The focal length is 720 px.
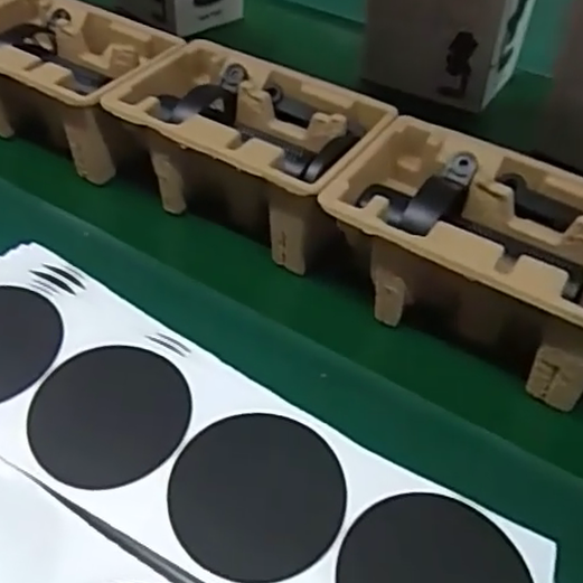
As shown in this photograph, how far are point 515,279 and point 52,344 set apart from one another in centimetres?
30.5

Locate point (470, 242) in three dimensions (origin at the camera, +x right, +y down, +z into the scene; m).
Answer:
(0.122, -0.035, 0.505)

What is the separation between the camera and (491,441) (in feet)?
1.668

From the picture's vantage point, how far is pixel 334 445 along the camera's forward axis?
426mm

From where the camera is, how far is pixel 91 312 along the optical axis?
0.490 m

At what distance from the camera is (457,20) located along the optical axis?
753 mm

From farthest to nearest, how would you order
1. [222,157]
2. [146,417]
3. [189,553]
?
1. [222,157]
2. [146,417]
3. [189,553]

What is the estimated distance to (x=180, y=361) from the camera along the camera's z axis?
46.8 cm

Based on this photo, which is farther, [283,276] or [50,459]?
[283,276]

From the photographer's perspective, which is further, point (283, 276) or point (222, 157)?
point (283, 276)

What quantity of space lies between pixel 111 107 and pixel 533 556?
46.1 centimetres

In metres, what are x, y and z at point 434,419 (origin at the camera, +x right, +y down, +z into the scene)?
(0.099, 0.087, 0.523)

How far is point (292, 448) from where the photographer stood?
425 mm

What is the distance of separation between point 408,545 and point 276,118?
39.5 centimetres

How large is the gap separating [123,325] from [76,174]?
0.287 m

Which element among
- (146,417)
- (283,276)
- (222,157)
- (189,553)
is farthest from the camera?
(283,276)

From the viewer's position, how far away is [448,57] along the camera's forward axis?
2.564 ft

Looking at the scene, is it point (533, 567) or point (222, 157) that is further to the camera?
point (222, 157)

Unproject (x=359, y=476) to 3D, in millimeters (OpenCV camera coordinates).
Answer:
(37, 101, 416)

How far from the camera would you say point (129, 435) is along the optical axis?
428mm

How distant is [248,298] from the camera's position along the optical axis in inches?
24.51

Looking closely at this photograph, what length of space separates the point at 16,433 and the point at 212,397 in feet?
0.381

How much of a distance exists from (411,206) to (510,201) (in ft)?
0.251
